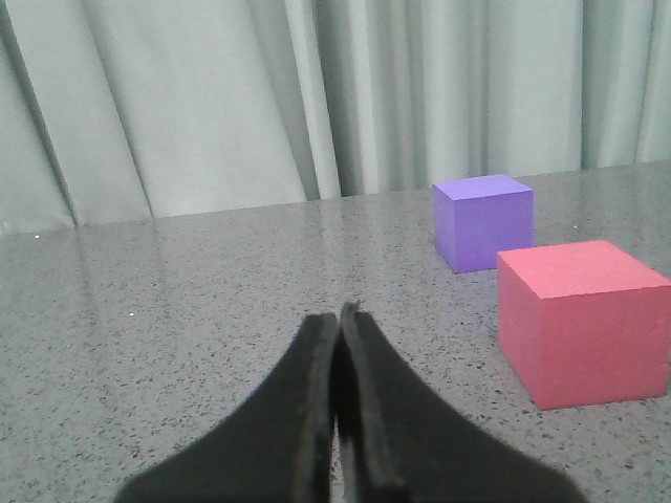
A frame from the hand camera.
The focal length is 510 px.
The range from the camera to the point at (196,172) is 24.8 inches.
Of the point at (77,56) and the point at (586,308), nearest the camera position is the point at (586,308).
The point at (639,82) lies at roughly 24.4 inches from the camera.
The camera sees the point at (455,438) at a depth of 2.6 inches.
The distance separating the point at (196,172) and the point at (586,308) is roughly 19.8 inches.
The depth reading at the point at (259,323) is 13.8 inches.
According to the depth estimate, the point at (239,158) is 24.6 inches from the camera.
